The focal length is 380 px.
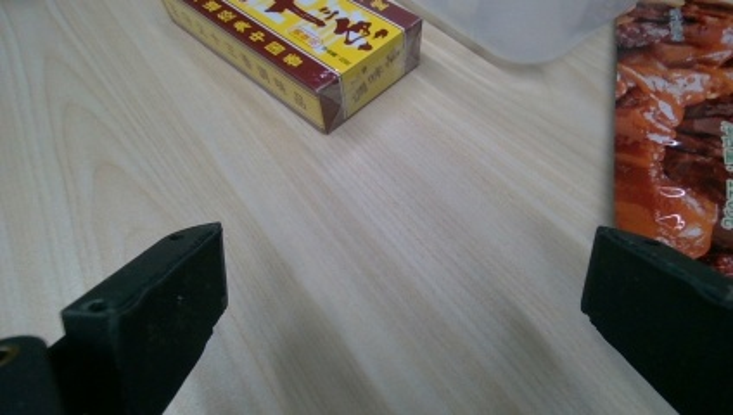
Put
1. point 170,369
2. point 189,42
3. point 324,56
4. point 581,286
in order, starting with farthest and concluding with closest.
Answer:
point 189,42 → point 324,56 → point 581,286 → point 170,369

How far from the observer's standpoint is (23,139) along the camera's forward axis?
157 mm

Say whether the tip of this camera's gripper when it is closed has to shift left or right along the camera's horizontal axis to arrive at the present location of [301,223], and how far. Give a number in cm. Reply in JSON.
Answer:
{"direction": "left", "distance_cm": 3.1}

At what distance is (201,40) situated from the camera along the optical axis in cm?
18.4

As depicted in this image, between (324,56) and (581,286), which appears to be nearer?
(581,286)

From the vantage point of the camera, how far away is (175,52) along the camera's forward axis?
18.3 cm

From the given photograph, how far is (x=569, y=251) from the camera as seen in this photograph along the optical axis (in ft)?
0.404

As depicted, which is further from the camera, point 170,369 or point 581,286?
point 581,286

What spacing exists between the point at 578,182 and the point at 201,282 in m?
0.129

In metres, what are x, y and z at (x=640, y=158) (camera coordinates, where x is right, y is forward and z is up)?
(0.099, 0.135, 0.018)

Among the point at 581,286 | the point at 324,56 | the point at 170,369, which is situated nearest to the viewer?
the point at 170,369

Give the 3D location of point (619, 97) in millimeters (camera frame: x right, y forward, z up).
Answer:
(103, 152, 45)

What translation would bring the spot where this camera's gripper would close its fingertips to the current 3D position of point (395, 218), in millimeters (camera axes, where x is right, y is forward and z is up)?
(1, 19, 3)

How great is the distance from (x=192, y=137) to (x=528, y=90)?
0.143 metres

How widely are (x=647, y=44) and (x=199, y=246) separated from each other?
20.1cm

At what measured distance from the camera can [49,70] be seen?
7.08 inches

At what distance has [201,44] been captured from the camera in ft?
0.610

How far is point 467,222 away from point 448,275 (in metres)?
0.021

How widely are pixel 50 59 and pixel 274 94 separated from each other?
12.1cm

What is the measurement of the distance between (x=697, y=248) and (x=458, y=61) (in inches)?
4.52

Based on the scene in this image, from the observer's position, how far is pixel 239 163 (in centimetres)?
14.6

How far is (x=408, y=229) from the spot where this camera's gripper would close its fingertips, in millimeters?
18

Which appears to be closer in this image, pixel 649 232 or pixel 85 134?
pixel 649 232

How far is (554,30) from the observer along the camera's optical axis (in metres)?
0.157

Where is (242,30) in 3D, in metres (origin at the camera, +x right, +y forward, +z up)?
(-0.051, 0.155, 0.073)

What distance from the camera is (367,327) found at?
11.3 cm

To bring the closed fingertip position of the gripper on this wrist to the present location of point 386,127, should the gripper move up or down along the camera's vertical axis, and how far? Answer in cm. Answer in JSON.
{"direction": "up", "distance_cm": 3.9}
